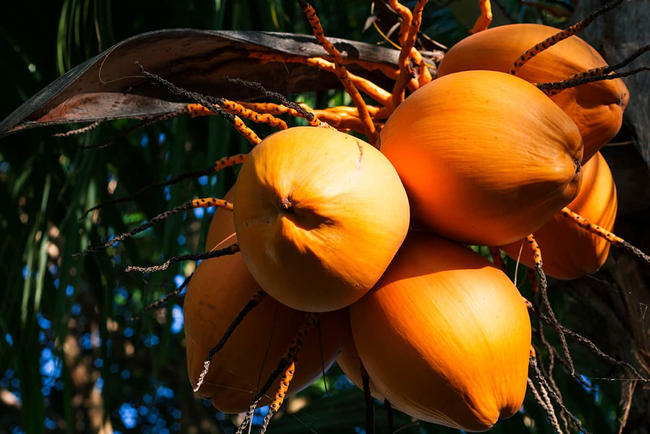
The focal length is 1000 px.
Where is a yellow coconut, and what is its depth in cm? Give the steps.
Position in the image: (318, 217)
Endpoints: (305, 127), (331, 309)
Span in pixels = √((331 - 305)² + (309 - 127)²) = 184 px
True span ≈ 17.0 cm
Depth = focal length · true span / span in pixels = 1000 · 17.0 / 184 = 92.4 cm
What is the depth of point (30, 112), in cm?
99.7
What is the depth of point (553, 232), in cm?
113.8
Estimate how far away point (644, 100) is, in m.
1.34
